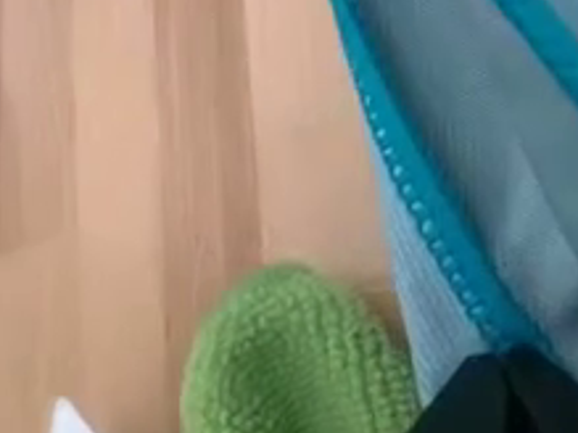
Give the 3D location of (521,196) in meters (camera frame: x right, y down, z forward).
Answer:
(0.029, -0.002, 0.103)

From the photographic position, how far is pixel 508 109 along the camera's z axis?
107 mm

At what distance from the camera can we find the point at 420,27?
115mm

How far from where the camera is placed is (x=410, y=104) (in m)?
0.113

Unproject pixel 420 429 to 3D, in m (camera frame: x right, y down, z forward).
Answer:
(0.013, 0.020, 0.080)

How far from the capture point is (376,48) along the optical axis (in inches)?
4.61

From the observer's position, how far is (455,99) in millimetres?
111

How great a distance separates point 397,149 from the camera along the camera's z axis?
4.36 inches

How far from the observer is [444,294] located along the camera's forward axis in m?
0.106

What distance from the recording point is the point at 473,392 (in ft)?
0.291

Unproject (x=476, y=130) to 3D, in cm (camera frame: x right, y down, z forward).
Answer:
(2.4, -1.1, 10.8)

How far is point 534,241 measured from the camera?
10.1cm
